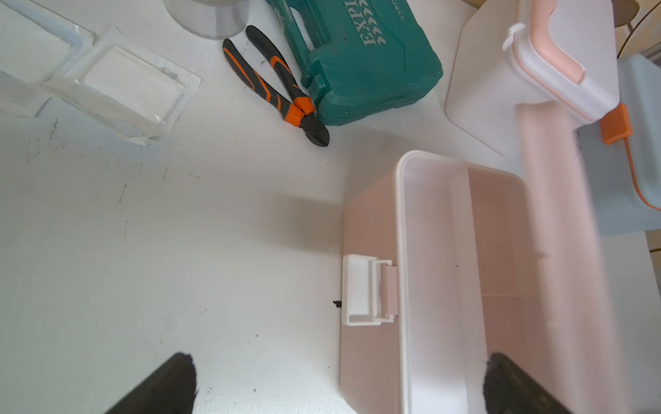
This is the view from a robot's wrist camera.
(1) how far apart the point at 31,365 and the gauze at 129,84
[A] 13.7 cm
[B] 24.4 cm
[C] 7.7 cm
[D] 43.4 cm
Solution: B
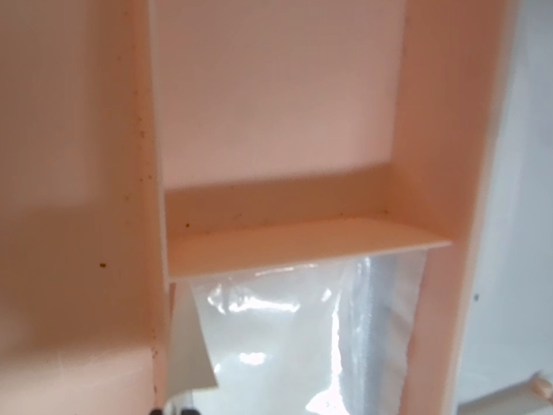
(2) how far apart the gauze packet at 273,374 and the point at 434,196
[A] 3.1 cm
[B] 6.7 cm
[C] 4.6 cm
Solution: B
